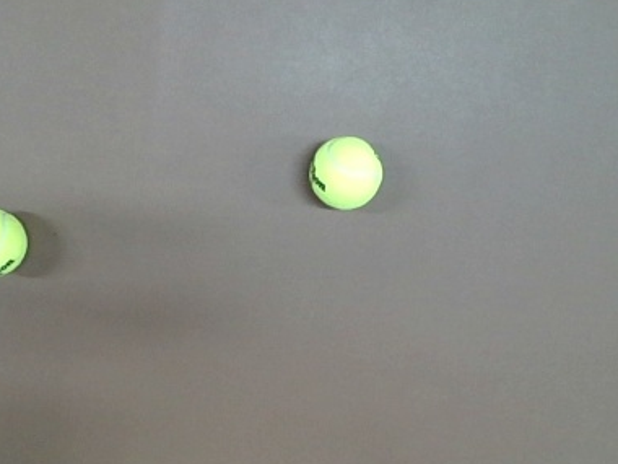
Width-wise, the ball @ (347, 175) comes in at 2.6 inches.
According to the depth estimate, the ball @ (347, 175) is 22.7 inches from the camera.
